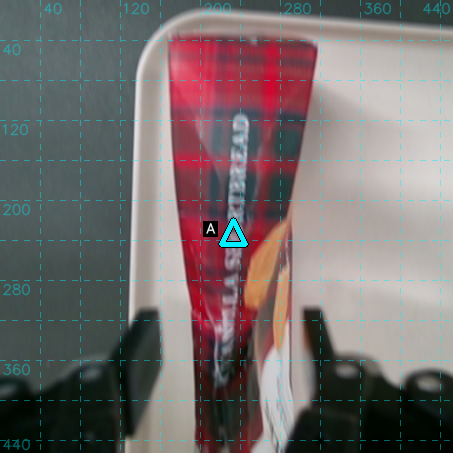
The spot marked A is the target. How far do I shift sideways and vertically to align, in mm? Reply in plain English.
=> Correction is 5 mm right and 44 mm up.
